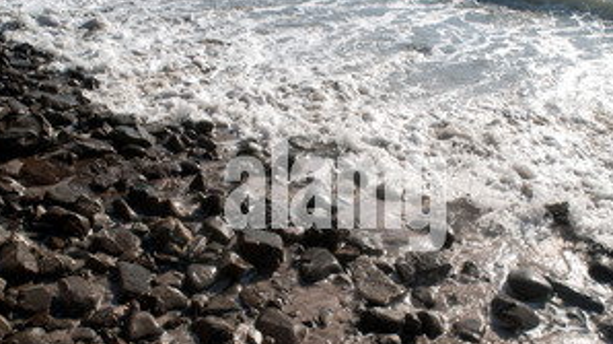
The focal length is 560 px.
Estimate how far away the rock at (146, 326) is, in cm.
260.5
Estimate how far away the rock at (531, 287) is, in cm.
312.1
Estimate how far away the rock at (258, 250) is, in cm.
316.4
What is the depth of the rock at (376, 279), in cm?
309.6
